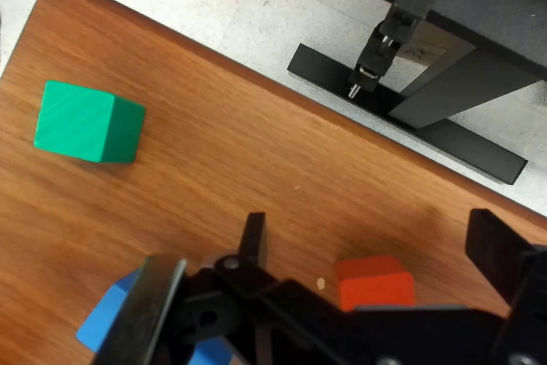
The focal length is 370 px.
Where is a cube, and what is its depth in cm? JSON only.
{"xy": [379, 286], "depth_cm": 14.1}
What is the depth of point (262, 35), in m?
0.91
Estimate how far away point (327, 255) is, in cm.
17.7
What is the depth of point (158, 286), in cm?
10.1
